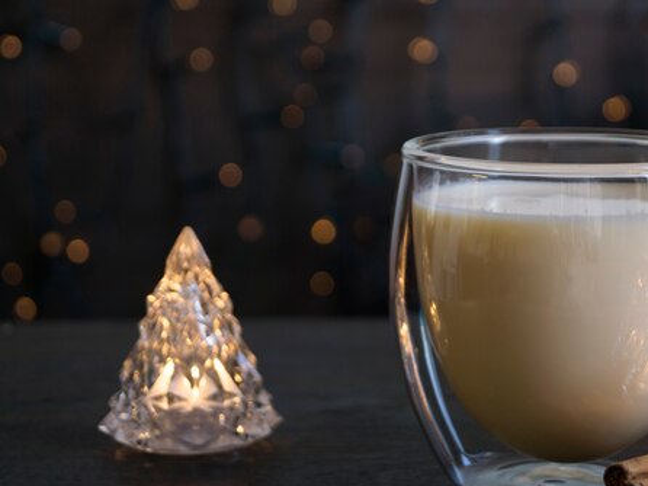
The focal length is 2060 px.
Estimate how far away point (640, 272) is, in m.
0.481
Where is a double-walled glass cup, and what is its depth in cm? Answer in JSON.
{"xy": [563, 300], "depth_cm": 48.0}
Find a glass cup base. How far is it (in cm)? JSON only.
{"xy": [531, 482], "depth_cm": 50.6}
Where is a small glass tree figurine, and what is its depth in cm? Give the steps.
Pixel: (189, 367)
Edge pixels: (189, 230), (189, 454)
Apparent size = 454 - 230 = 224 px
Physical size ≈ 6.0 cm
Distance from the camera = focal length * physical size / apparent size = 2060 * 6.0 / 224 = 55.2 cm
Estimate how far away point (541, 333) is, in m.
0.484
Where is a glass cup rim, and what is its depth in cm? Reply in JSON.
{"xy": [578, 170], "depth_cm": 46.9}
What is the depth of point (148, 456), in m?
0.535
